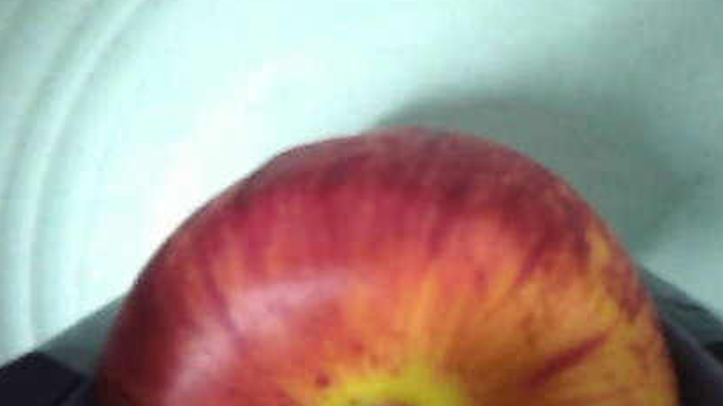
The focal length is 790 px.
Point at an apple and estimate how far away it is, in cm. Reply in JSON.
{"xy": [390, 341], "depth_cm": 7.8}
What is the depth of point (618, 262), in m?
0.088
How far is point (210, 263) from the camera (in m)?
0.081
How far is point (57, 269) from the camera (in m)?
0.142
